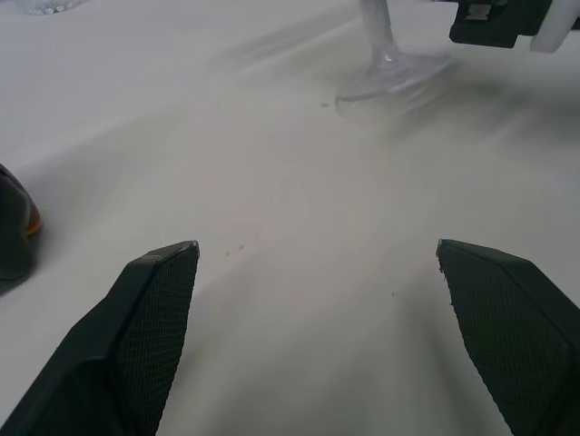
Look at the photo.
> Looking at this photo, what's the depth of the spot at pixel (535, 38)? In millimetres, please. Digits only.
156
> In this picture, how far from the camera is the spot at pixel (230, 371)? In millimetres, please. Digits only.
105
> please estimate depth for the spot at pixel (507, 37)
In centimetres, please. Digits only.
16.2
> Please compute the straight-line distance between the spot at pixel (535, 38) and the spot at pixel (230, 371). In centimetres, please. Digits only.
18.4
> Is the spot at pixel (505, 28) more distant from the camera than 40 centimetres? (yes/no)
no
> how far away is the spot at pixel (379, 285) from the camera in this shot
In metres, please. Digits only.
0.131
